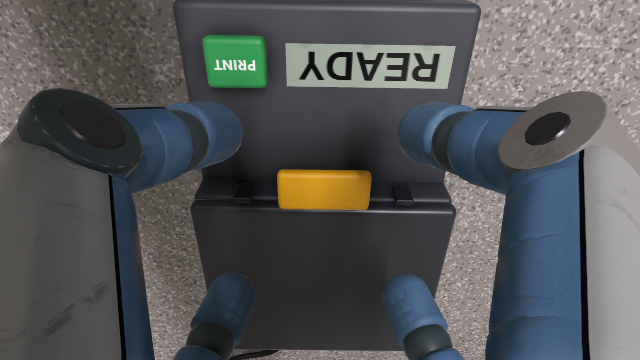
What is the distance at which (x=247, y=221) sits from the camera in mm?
215

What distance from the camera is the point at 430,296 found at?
0.16m

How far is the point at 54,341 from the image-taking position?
47mm

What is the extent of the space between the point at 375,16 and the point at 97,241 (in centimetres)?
16.6

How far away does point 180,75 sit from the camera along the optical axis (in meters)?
0.27

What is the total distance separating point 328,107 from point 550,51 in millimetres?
168

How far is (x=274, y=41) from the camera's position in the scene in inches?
7.53

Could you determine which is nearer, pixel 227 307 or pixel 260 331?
pixel 227 307

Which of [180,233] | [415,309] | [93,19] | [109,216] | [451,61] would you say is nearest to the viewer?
[109,216]

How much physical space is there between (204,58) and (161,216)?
0.19 meters

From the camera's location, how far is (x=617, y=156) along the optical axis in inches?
2.56

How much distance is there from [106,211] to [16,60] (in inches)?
11.09

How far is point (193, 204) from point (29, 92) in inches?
6.79

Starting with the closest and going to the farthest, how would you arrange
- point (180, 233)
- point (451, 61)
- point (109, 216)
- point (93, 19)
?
point (109, 216)
point (451, 61)
point (93, 19)
point (180, 233)

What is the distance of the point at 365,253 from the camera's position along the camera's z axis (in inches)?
8.98

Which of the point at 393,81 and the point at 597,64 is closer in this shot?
the point at 393,81

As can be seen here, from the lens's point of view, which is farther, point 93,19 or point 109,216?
point 93,19

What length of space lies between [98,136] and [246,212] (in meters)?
0.14

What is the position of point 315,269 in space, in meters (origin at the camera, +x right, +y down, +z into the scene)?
(-0.003, 0.055, 0.235)

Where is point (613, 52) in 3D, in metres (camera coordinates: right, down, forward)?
(0.200, -0.087, 0.262)

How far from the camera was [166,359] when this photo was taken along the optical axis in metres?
0.45

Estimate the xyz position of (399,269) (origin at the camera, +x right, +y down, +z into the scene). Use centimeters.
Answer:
(4.9, 5.5, 23.5)

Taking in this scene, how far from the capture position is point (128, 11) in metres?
0.25
